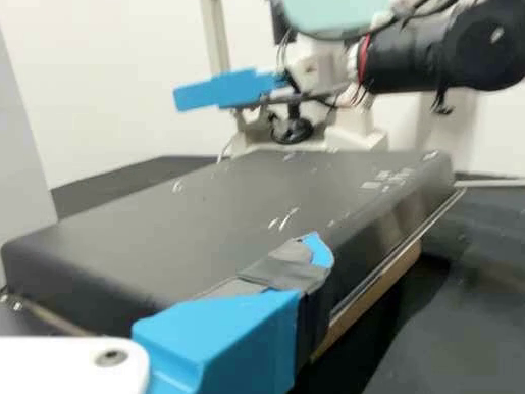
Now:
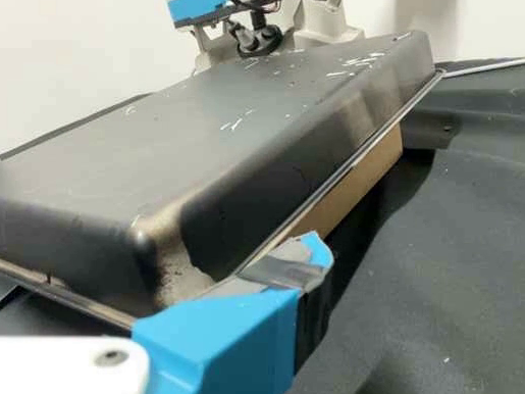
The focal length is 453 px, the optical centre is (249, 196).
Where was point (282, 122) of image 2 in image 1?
[326, 228]
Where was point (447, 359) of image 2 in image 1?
out of view
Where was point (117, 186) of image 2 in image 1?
[180, 268]
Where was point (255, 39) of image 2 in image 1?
[289, 128]
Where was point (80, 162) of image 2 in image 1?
[138, 236]
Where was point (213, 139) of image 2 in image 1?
[263, 234]
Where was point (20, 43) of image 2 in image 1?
[66, 98]
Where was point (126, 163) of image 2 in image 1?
[184, 245]
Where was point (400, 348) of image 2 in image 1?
out of view
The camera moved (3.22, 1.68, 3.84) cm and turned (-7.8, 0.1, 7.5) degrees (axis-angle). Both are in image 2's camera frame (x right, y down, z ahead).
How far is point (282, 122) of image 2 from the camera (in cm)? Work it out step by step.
Same point in image 1: (326, 228)
Lens distortion: small
With the camera's turn undone = (326, 228) rotated by (7.8, -0.1, -7.5) degrees = (325, 156)
Disparity in x = 325 - 282 = 43 px
Pixels from centre = 325 - 249 = 76 px
Depth = (focal length * move right - pixels from centre * move ahead) / disparity = (453 * 3.22 - 76 * 3.84) / 43 = (1458.66 - 291.84) / 43 = 1166.82 / 43 = 27.1 cm
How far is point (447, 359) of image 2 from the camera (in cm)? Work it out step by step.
Same point in image 1: out of view, so can't triangulate
Depth: about 23.2 cm
